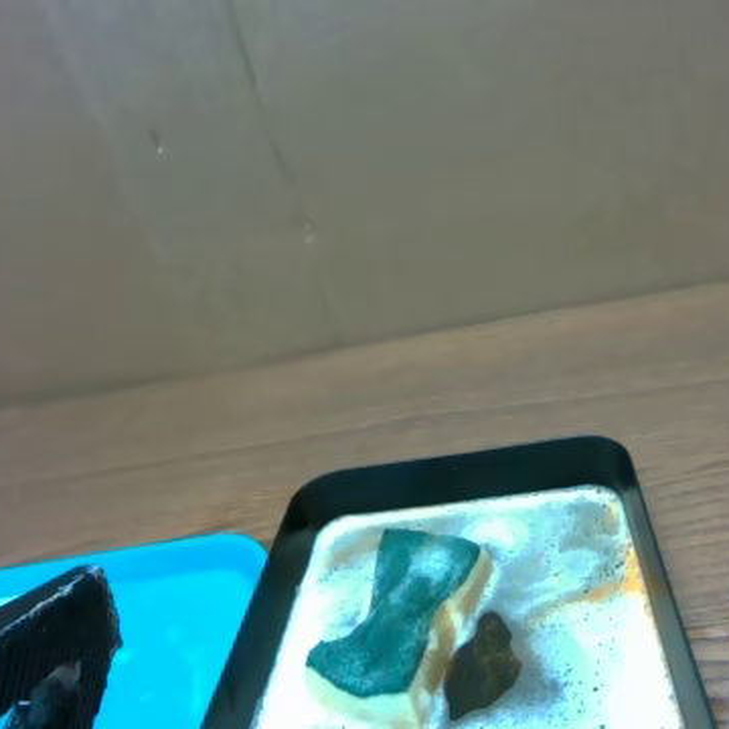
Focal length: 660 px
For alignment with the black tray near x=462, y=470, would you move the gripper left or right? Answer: Right, judging by the image.
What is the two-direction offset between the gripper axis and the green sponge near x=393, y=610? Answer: Needs 15 mm to the left and 147 mm down to point at the green sponge near x=393, y=610.
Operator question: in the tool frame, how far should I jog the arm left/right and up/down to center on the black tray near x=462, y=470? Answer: To center the black tray near x=462, y=470 on the tool axis, the gripper moves 19 mm to the right and 140 mm down.
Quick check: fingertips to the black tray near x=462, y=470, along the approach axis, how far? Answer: Looks like 242 mm.
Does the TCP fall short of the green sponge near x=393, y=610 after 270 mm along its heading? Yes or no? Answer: no
